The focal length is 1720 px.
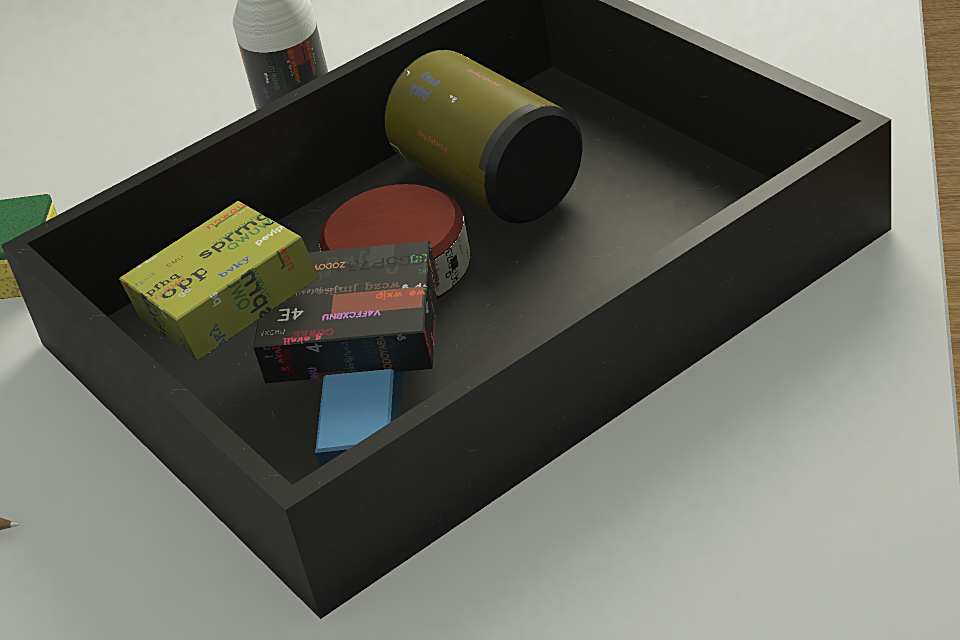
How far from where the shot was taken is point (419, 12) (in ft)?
4.129

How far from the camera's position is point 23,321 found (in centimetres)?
104.1

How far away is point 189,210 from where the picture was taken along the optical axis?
3.380ft

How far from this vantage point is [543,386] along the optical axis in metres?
0.848

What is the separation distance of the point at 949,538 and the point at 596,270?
0.275 m

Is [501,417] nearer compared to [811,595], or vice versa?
[811,595]

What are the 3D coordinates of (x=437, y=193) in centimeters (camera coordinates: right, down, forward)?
(-2.5, -7.4, 101.1)

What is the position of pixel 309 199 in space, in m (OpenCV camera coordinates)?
(-0.107, -0.076, 1.085)

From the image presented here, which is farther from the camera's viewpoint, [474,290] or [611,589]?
[474,290]

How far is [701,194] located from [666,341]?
163mm

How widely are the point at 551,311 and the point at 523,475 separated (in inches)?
5.09

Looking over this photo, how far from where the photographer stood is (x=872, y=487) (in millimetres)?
830

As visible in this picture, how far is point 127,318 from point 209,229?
11.6 cm

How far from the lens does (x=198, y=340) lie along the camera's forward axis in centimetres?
88.5

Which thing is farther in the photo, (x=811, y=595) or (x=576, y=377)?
(x=576, y=377)

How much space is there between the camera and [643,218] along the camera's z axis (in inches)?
40.13

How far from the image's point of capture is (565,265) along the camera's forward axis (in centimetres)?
99.6
